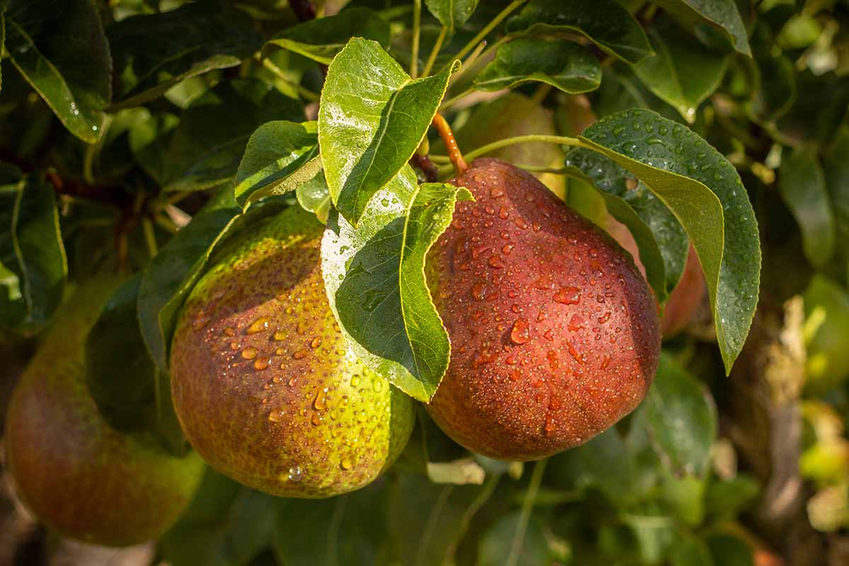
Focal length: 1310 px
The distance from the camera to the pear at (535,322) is 0.370 metres.
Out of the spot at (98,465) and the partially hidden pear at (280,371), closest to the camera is the partially hidden pear at (280,371).
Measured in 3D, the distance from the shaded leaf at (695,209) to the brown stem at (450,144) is 0.079 metres.
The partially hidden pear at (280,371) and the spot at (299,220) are 0.057 metres apart.
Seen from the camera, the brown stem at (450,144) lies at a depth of 0.408 metres.
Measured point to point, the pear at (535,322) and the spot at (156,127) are 0.223 metres apart.
